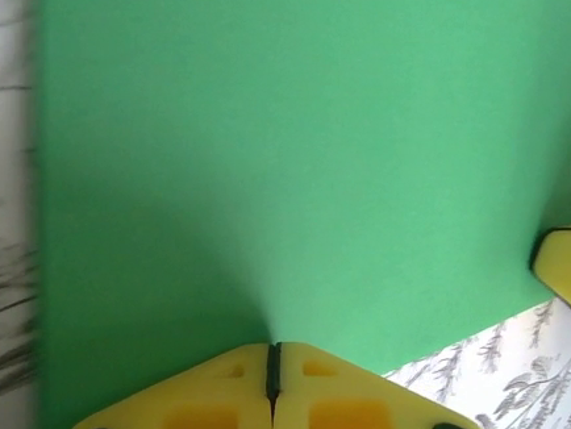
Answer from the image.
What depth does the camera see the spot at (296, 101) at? About 0.087 m.
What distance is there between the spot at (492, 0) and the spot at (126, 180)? About 0.097 m.
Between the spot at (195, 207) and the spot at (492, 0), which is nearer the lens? The spot at (195, 207).
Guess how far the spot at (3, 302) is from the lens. About 0.064 m.
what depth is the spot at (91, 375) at About 0.074 m.
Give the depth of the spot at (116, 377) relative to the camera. About 0.077 m.
